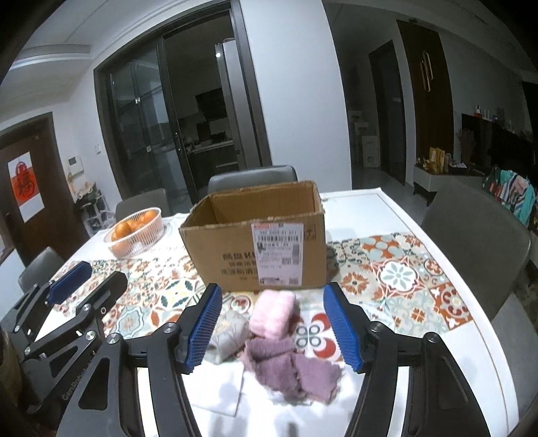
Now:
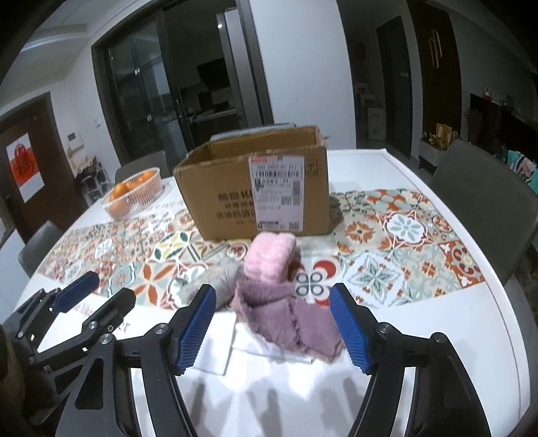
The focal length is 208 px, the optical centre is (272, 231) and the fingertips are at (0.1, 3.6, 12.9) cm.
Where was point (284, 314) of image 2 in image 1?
[286, 367]
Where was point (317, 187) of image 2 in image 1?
[315, 248]
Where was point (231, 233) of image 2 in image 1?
[235, 286]
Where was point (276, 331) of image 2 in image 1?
[280, 381]
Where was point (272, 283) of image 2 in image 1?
[275, 339]
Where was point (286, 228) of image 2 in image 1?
[286, 283]
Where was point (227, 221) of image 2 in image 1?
[231, 276]
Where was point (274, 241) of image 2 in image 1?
[276, 300]
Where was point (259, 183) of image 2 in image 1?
[261, 246]
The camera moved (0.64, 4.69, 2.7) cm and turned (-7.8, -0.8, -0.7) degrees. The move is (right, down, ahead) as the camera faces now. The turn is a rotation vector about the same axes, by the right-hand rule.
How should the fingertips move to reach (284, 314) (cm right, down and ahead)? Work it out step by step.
Same point in image 1: (286, 367)
Lens distortion: too large to triangulate
Estimated depth ≈ 19.4 cm
Right of the camera ≈ 1.2 cm
Down from the camera ≈ 8.1 cm
Offset = (right, down, depth) - fingertips = (1.2, 8.1, 19.4) - (0.1, 3.6, 12.9) = (1.1, 4.5, 6.5) cm
Is that point where the fingertips would close? no
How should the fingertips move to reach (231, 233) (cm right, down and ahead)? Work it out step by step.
Same point in image 1: (235, 286)
Lens distortion: too large to triangulate
Estimated depth ≈ 35.5 cm
Right of the camera = (x - centre x) · depth / focal length = (231 - 272) · 35.5 / 208 = -7.0 cm
Down from the camera = (y - centre y) · depth / focal length = (233 - 231) · 35.5 / 208 = 0.3 cm
Offset = (right, down, depth) - fingertips = (-7.0, 0.3, 35.5) - (0.1, 3.6, 12.9) = (-7.1, -3.3, 22.6) cm
Is that point where the fingertips would close? no
